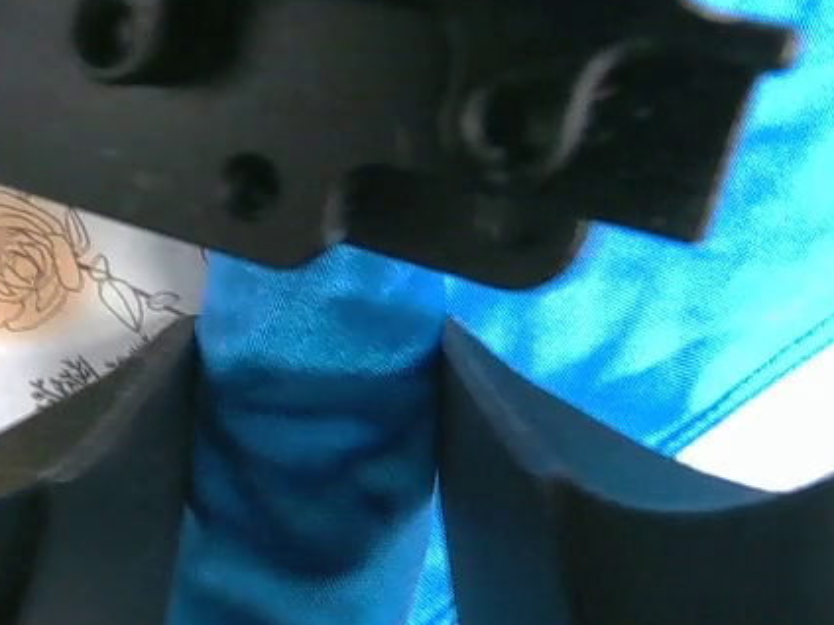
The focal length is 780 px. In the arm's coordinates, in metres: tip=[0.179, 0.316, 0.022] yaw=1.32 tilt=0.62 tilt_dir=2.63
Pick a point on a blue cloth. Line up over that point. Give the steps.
Blue cloth: at (305, 551)
Going straight down, the gripper lands at: (314, 334)
Gap right in the image ≈ -0.007 m
Gap up in the image ≈ -0.026 m
Image right, in the arm's axes = (cos(yaw), sin(yaw)) = (cos(1.32), sin(1.32)) = (0.248, 0.969)
Image up, in the arm's axes = (-sin(yaw), cos(yaw)) = (-0.969, 0.248)
Move = gap right × image right + gap up × image up = -0.007 × (0.248, 0.969) + (-0.026) × (-0.969, 0.248) = (0.023, -0.013) m
Goal = tip + move = (0.179, 0.316) + (0.023, -0.013) = (0.202, 0.303) m
Length of the move = √(0.023² + (-0.013)²) = 0.026 m
Lined up before the move (within 0.02 m)? 0.026 ≥ 0.02, so no
